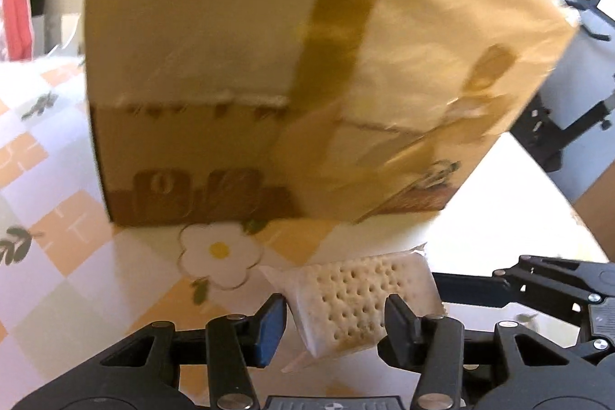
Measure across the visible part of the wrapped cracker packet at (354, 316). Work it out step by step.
Real size ≈ 4.6 cm
Edge pixels: (348, 258), (359, 350)
Apparent size = sqrt((359 - 348)^2 + (350 - 258)^2) = 93 px
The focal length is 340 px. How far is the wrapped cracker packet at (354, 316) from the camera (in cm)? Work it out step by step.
Depth = focal length * real size / apparent size = 340 * 4.6 / 93 = 16.8 cm
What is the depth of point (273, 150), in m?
0.181
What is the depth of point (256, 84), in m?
0.144
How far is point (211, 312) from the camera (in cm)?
17.8
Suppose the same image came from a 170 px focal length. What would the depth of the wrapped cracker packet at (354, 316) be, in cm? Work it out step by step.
Depth = focal length * real size / apparent size = 170 * 4.6 / 93 = 8.4 cm
